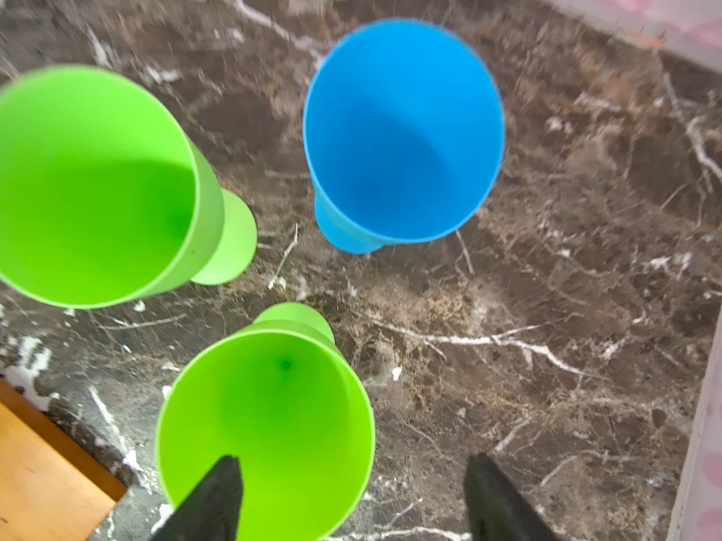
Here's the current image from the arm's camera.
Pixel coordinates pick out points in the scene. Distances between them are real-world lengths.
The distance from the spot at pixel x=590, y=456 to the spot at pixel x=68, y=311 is 46.5 centimeters.
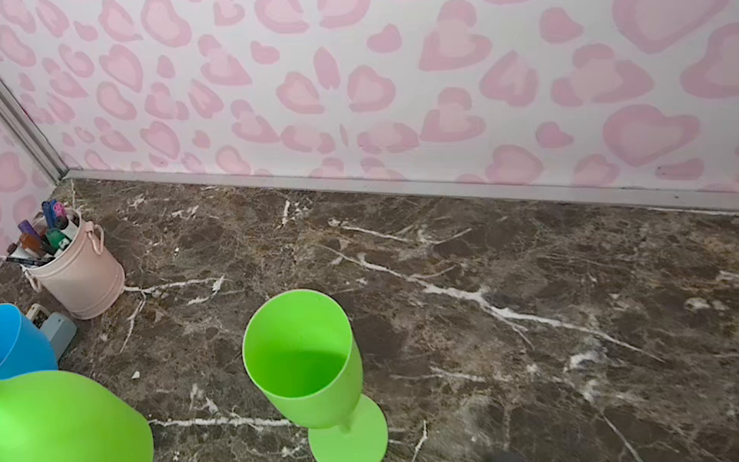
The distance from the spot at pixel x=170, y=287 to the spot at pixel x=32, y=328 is 20.6 centimeters.
